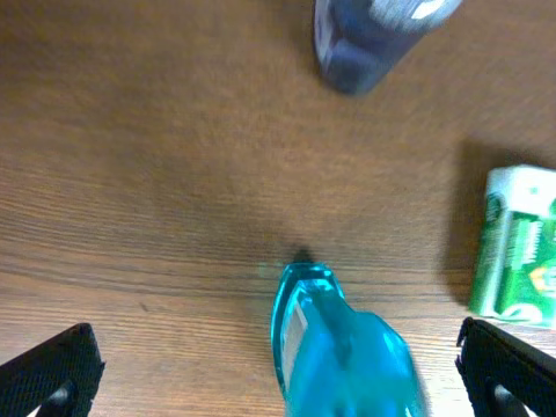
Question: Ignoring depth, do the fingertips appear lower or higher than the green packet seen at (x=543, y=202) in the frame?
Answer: The fingertips are lower in the frame.

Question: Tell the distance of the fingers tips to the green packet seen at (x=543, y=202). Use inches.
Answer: About 7.3 in straight-line.

